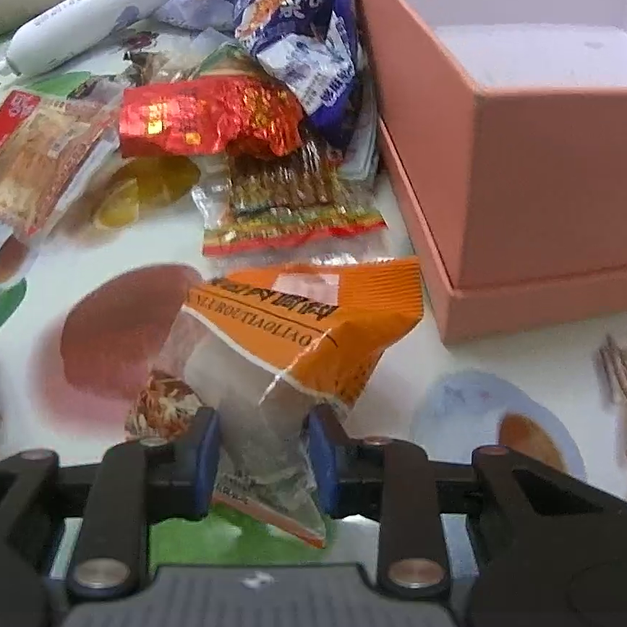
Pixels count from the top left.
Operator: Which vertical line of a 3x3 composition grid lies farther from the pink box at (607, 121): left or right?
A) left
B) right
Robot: A
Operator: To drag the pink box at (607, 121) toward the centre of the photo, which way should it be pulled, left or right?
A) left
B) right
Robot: A
